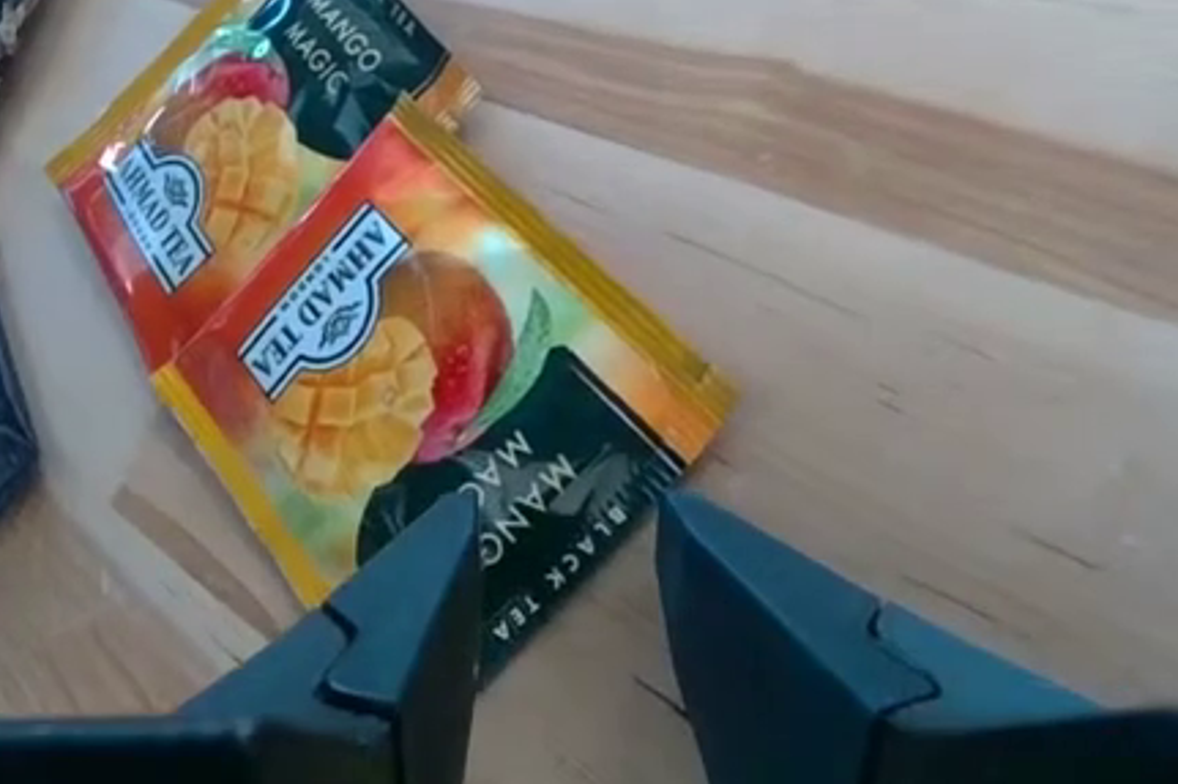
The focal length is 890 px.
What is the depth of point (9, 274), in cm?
18.2
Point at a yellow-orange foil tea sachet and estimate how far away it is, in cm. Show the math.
Location: (425, 361)
Opposite edges: (287, 576), (576, 248)
Size in the image = sqrt((576 - 287)^2 + (576 - 248)^2) = 437 px
Actual size: about 6.5 cm
Distance from the camera = focal length * actual size / size in the image = 890 * 6.5 / 437 = 13.2 cm
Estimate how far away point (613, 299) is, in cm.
12.2
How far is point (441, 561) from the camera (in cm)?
8.3
